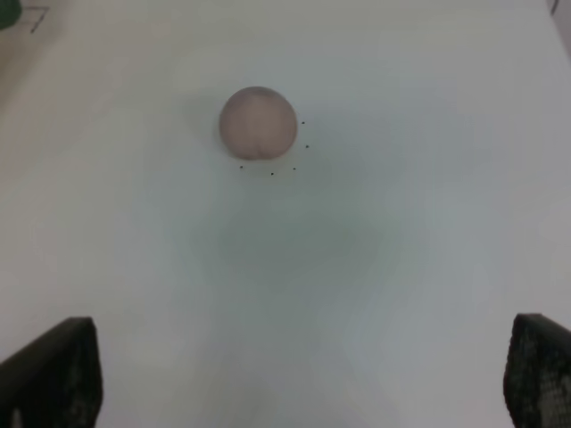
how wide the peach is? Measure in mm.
67 millimetres
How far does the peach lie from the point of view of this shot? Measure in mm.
448 millimetres
